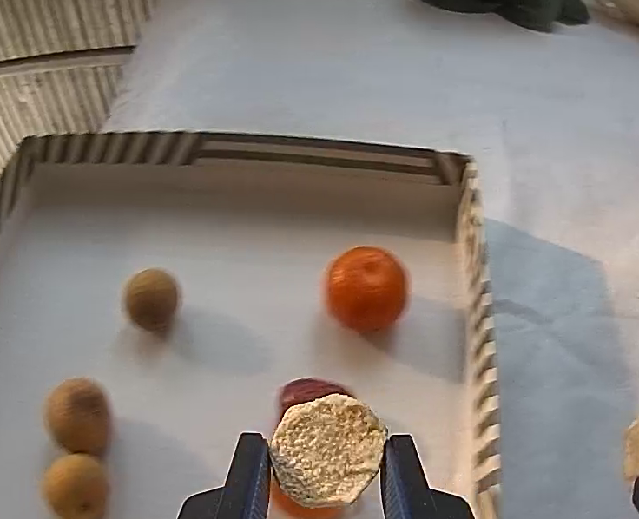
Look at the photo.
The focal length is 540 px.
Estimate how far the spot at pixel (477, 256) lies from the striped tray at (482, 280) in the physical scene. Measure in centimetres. 1.4 cm
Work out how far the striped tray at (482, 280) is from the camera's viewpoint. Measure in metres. 0.195 m
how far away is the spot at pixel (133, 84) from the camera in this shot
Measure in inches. 13.9 in
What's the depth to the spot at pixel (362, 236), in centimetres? 24.9 cm
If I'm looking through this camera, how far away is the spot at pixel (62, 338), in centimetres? 21.4 cm
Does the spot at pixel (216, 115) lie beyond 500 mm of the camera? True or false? False
